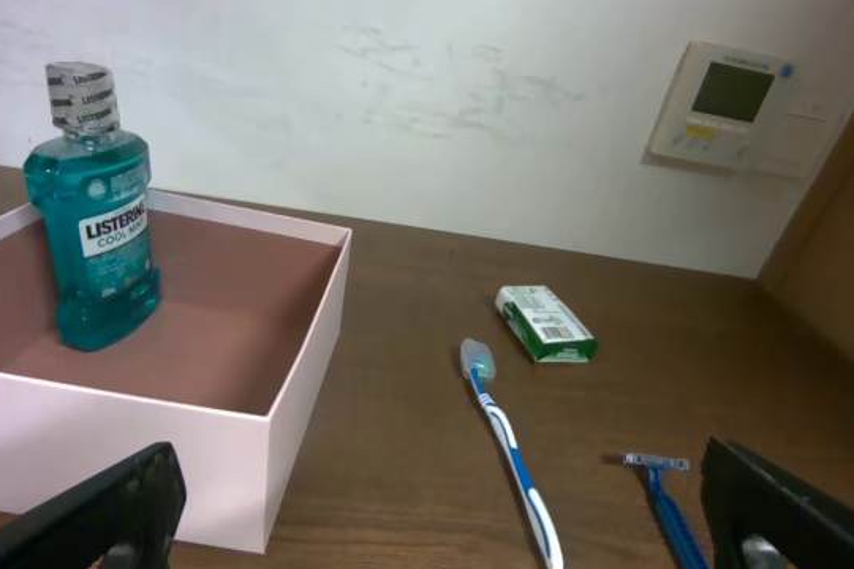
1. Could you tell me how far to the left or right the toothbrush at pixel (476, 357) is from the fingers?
Right by 0.035 metres.
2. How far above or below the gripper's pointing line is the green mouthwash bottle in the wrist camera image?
Up by 0.012 metres.
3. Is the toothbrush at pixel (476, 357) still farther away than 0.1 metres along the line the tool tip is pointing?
Yes.
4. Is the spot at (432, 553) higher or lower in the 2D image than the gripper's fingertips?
Lower.
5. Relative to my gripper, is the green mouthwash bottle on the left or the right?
Left.
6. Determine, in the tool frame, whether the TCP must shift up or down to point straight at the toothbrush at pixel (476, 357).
Down.
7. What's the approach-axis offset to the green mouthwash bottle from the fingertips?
Around 0.212 metres.
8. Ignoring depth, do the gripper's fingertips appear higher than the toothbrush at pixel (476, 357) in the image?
No.
